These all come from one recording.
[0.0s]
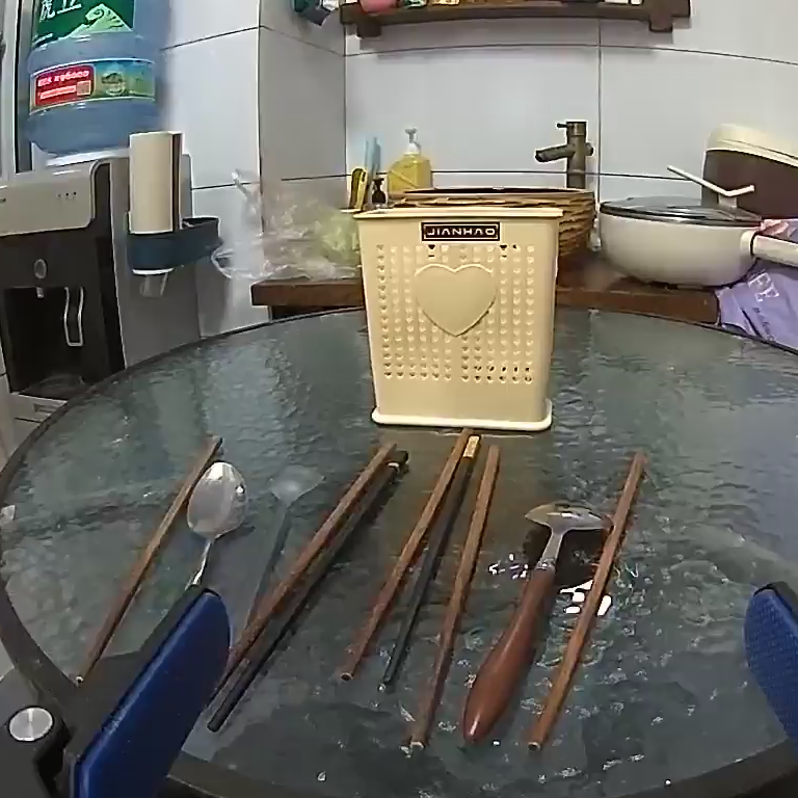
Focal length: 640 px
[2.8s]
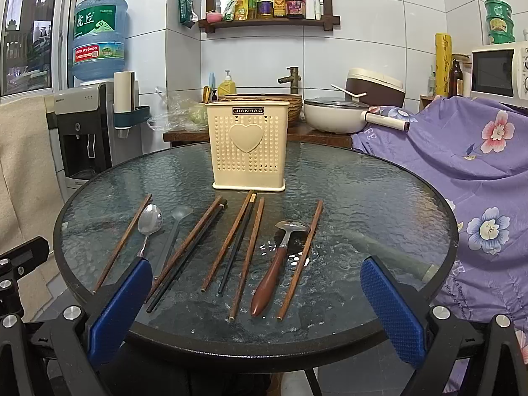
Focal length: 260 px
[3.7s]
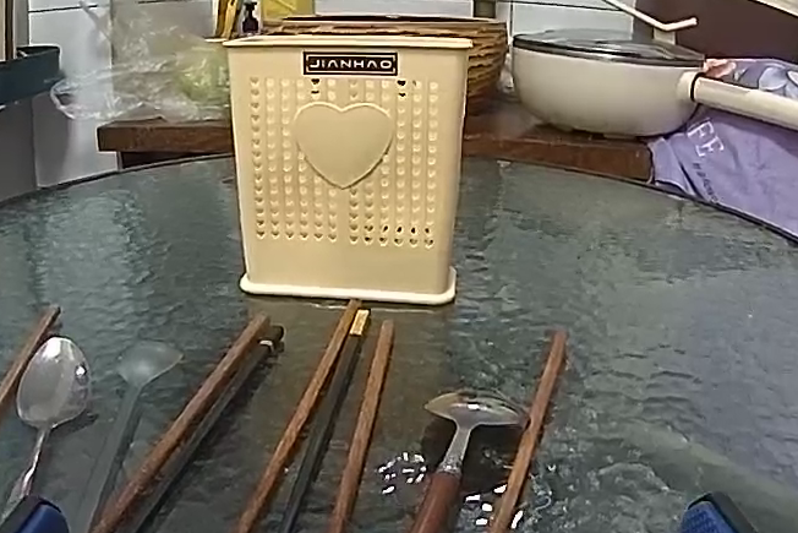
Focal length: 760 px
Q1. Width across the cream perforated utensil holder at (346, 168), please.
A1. 5.2 inches

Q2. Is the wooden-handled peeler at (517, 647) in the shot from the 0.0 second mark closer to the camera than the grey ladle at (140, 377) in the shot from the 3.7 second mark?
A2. yes

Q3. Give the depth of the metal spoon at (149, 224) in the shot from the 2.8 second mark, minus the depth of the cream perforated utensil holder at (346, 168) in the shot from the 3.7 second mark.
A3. -3.9 inches

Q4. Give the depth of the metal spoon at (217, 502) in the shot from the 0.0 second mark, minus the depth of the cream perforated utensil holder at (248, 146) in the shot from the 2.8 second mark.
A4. -4.1 inches

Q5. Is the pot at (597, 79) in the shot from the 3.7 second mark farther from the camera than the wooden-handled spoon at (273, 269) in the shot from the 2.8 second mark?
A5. yes

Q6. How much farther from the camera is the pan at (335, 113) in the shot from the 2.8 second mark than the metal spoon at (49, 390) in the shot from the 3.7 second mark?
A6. 23.7 inches

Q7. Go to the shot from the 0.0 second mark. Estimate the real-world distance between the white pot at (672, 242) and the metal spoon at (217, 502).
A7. 31.8 inches

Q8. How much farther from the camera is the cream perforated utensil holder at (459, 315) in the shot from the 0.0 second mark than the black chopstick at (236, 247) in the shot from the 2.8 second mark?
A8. 5.4 inches

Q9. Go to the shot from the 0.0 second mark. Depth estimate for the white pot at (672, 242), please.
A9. 37.0 inches

